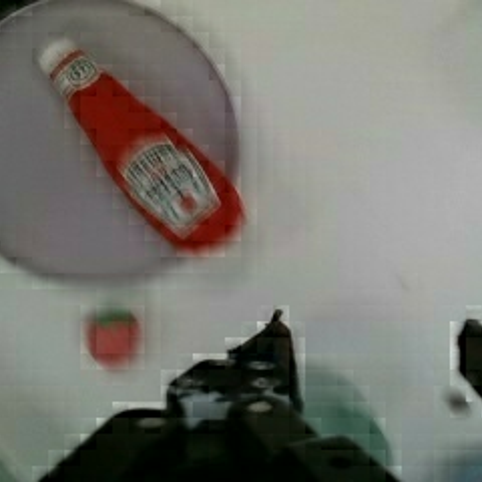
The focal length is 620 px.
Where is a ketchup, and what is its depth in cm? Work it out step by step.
Pixel: (145, 175)
Endpoints: (41, 52), (227, 238)
Apparent size = √((227 − 41)² + (238 − 52)²) = 263 px
Real size ≈ 21.0 cm
Distance from the camera = focal length × real size ÷ apparent size = 620 × 21.0 ÷ 263 = 49.5 cm
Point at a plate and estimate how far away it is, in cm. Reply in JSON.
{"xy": [25, 181], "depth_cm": 50.4}
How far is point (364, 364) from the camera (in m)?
0.53
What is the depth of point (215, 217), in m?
0.48
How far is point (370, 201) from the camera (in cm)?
53.1
